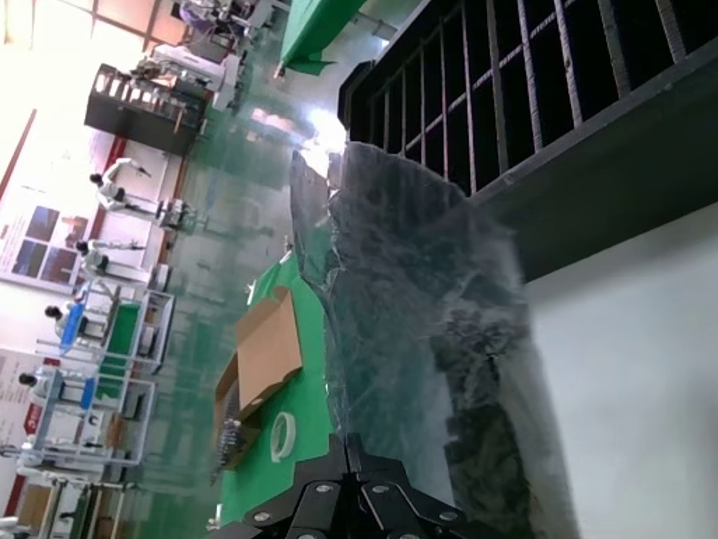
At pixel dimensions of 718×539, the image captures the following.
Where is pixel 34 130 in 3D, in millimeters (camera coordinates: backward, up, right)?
(-7499, 1988, -4662)

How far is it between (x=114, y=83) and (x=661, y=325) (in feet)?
27.727

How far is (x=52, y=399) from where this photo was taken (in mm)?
5588

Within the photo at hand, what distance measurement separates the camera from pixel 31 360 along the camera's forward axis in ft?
21.522

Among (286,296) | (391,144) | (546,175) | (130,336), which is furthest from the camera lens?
(130,336)

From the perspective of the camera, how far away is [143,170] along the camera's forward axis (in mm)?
7579

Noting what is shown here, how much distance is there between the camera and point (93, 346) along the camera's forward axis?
6106 millimetres

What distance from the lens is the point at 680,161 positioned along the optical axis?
40.1 cm

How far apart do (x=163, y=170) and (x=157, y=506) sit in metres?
5.155

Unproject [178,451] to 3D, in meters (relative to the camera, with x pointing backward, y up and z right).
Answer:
(-4.597, -1.539, -1.528)

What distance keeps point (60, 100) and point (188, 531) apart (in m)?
6.719

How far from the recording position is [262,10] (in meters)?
5.579

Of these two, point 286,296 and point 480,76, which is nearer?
point 480,76

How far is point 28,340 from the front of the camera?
6630mm

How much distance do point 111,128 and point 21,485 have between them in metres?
4.895

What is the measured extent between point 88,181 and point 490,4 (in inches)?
322.33

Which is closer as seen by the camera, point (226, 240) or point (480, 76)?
point (480, 76)

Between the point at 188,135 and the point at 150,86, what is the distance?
2.822 ft

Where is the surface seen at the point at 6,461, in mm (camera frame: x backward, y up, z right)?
(-6118, -2221, -4073)

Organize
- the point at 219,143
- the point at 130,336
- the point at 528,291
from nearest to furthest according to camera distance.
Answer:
1. the point at 528,291
2. the point at 130,336
3. the point at 219,143

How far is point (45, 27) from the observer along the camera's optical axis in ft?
24.370

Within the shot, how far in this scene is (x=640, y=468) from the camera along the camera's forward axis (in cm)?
44.7

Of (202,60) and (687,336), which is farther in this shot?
(202,60)
